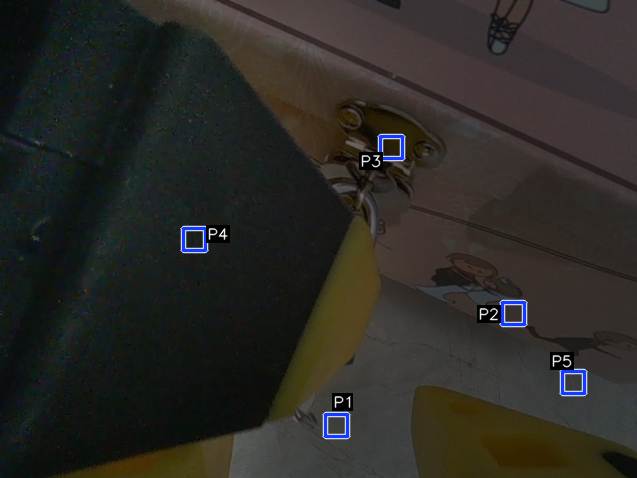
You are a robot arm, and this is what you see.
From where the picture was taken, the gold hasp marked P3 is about 9.2 cm away.
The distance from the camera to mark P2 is 14.5 cm.
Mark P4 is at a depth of 5.1 cm.
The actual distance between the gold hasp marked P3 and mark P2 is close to 8.6 cm.
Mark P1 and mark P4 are 15.9 cm apart.
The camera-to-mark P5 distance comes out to 19.3 cm.
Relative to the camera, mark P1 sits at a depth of 18.6 cm.
